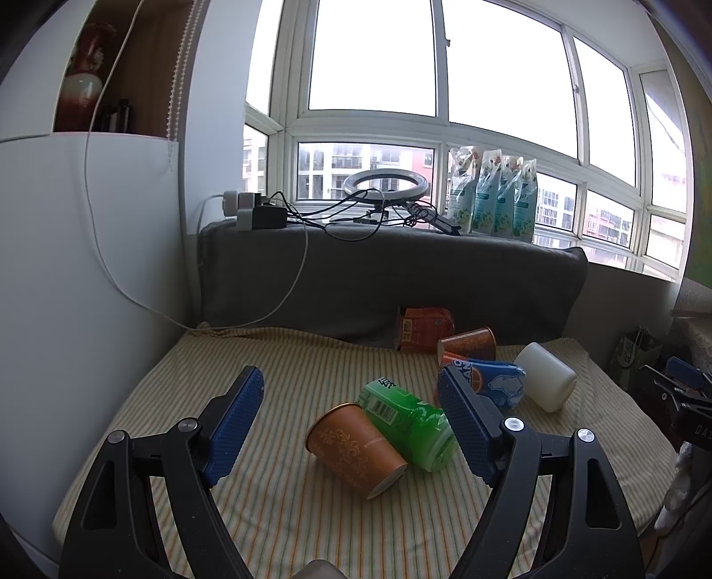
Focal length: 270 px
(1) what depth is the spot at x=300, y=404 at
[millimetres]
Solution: It's about 341 millimeters away.
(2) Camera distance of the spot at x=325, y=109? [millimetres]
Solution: Estimated at 1017 millimeters.
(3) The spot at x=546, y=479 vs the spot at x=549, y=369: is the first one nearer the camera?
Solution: Yes
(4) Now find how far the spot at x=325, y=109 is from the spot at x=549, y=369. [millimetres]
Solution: ~1240 millimeters
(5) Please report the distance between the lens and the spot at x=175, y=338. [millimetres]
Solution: That's 473 millimeters.
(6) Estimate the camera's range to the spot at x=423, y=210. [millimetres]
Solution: Approximately 552 millimeters.
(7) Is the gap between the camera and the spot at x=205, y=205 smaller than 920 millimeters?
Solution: Yes
